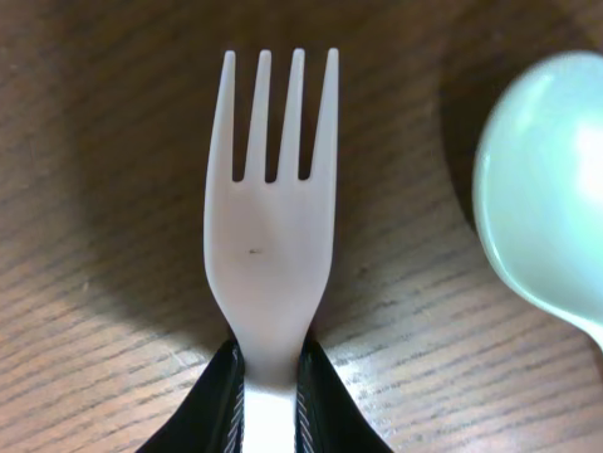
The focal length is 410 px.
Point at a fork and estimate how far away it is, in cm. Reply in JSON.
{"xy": [268, 219], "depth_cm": 8.1}
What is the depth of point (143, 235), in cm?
8.7
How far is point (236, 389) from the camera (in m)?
0.08
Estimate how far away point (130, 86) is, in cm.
7.6
